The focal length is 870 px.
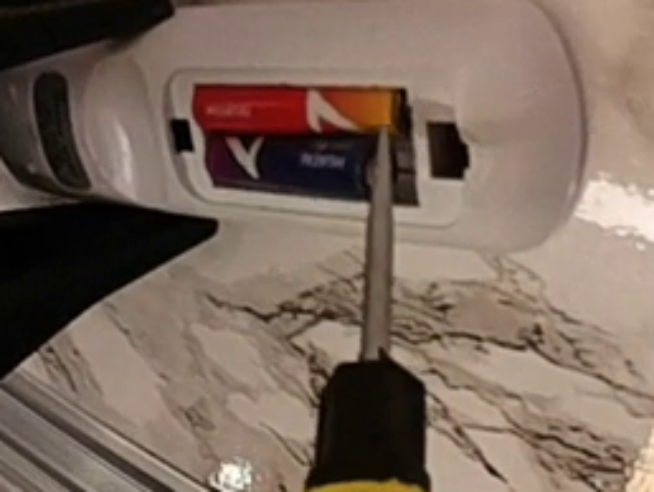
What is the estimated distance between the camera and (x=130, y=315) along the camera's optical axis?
9.43 inches

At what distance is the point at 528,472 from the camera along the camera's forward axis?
0.181 m

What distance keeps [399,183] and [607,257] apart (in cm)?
4.1

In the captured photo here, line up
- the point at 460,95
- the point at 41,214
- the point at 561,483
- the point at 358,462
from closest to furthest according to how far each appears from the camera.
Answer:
the point at 358,462, the point at 460,95, the point at 561,483, the point at 41,214

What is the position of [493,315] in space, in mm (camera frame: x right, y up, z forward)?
(33, -14, 172)

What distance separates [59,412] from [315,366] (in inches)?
4.74

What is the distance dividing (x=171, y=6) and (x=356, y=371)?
0.101 meters

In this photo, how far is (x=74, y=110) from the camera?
17.9 cm

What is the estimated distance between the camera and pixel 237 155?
161 millimetres

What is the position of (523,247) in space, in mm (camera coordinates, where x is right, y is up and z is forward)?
(35, 0, 153)

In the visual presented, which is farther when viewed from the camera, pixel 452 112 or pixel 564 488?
pixel 564 488

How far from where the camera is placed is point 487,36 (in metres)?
0.136

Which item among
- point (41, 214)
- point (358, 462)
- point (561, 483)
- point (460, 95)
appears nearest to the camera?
point (358, 462)

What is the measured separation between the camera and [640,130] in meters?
0.141

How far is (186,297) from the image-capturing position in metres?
0.223

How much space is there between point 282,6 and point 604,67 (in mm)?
59

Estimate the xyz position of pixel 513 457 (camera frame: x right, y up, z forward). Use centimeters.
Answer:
(4.0, -4.6, 18.2)

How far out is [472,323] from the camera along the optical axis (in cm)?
17.6

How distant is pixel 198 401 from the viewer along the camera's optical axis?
236 millimetres

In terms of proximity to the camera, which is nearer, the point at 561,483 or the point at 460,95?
the point at 460,95
